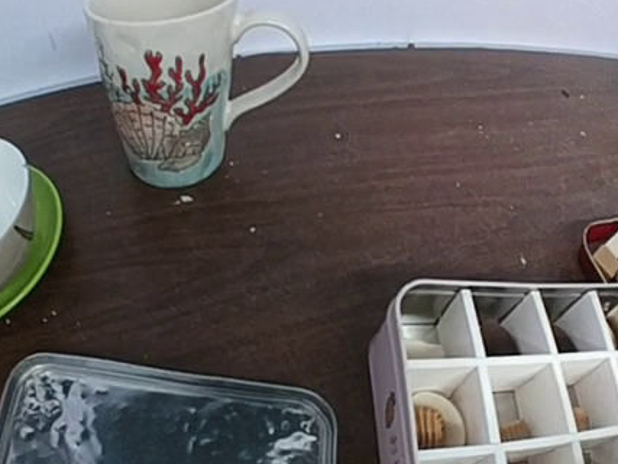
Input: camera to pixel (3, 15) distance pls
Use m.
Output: 0.360 metres
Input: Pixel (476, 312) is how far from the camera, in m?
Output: 0.275 metres
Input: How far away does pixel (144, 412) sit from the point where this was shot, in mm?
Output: 241 millimetres
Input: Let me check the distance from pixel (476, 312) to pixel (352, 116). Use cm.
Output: 21.7 centimetres
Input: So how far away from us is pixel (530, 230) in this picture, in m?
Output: 0.363 metres
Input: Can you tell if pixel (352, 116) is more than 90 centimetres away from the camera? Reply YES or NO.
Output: NO
